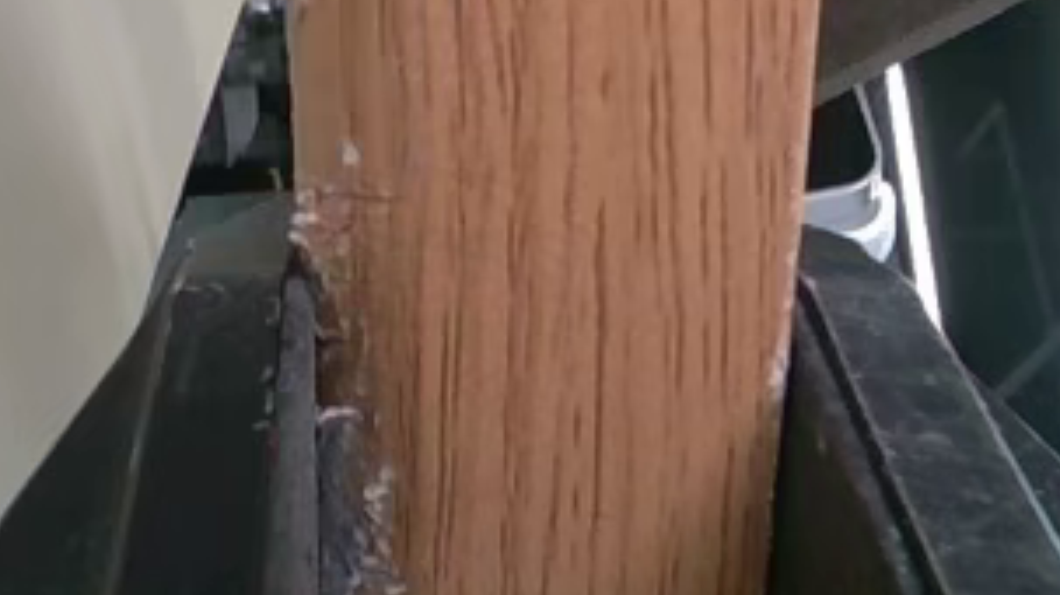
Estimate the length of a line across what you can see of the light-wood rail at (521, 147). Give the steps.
Real size ≈ 2.7 cm
Opposite edges: (299, 147), (806, 147)
Size in pixels = 806 - 299 = 507 px
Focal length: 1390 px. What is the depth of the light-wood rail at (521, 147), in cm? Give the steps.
Distance from the camera = focal length · real size / size in pixels = 1390 · 2.7 / 507 = 7.4 cm
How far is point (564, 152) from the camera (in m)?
0.07
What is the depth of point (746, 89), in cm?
7.1
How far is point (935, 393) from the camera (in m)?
0.07
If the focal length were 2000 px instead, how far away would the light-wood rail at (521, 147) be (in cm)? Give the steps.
Distance from the camera = focal length · real size / size in pixels = 2000 · 2.7 / 507 = 10.7 cm
